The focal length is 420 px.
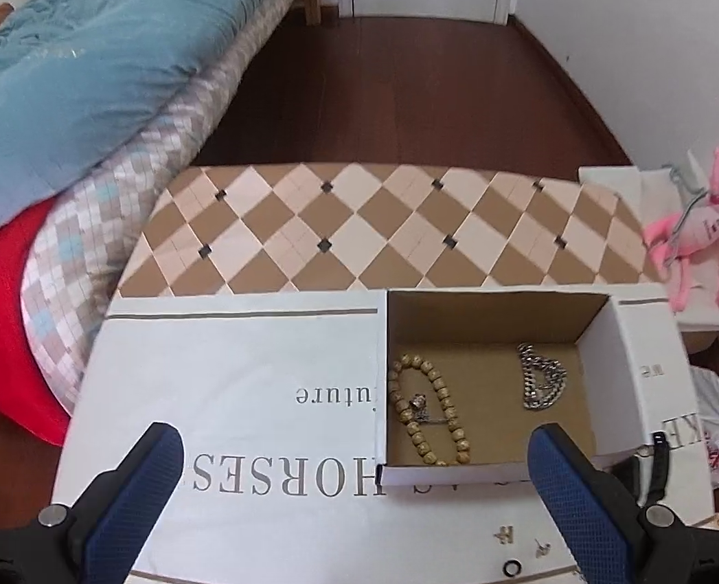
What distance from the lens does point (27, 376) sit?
376 mm

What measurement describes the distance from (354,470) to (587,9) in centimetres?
170.4

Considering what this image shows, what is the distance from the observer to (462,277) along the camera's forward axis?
38.1 centimetres

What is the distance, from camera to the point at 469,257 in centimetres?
39.5

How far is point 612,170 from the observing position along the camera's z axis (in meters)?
0.837

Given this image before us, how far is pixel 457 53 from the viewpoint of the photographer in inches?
65.77

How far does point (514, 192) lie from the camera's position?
0.450m

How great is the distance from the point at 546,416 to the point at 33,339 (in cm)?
50.6

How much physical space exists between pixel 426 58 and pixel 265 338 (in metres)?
1.712

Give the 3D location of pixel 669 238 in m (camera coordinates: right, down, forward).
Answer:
(0.648, -0.117, 0.702)

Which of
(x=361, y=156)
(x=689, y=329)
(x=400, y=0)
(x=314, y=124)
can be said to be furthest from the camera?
(x=400, y=0)

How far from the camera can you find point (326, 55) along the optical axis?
5.425ft

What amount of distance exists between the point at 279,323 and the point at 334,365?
0.062 meters

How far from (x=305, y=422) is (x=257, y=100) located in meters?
1.423

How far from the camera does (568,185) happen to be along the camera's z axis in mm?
458

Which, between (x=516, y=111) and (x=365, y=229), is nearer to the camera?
(x=365, y=229)

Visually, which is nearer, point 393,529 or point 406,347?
point 393,529

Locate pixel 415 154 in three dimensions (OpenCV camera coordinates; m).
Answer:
(0.169, -0.413, 1.212)

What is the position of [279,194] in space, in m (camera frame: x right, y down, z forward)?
(-0.087, -0.108, 0.451)

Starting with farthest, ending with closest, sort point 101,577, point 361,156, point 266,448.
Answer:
point 361,156 → point 266,448 → point 101,577

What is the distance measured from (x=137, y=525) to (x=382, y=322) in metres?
0.211

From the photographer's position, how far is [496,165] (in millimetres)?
1185
